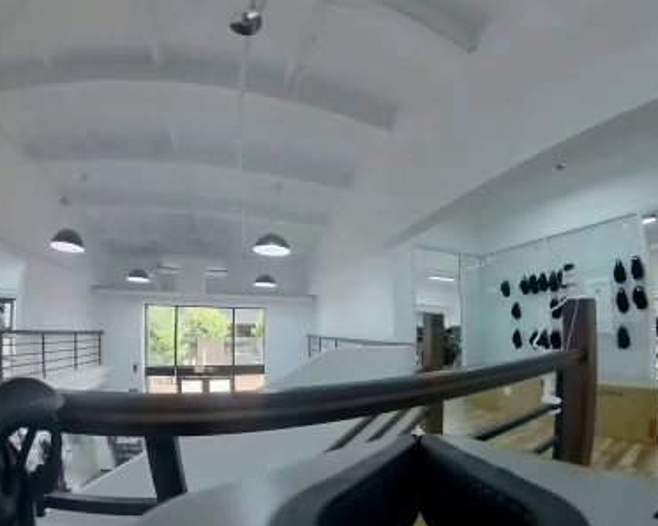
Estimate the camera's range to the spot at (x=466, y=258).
Around 3890 mm.
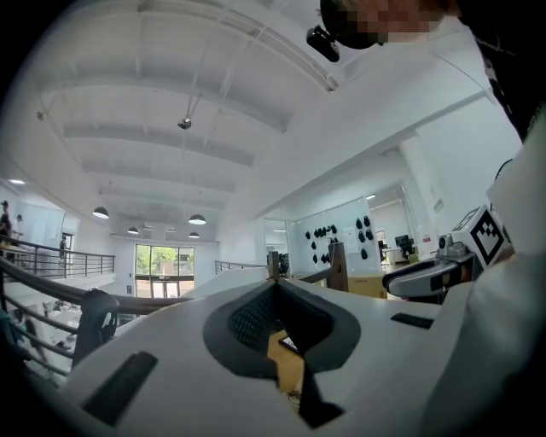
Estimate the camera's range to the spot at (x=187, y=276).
Around 5446 mm.
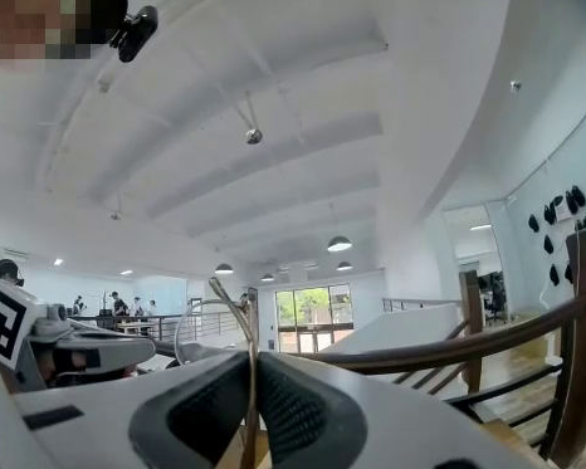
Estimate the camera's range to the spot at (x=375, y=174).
Around 4150 mm.
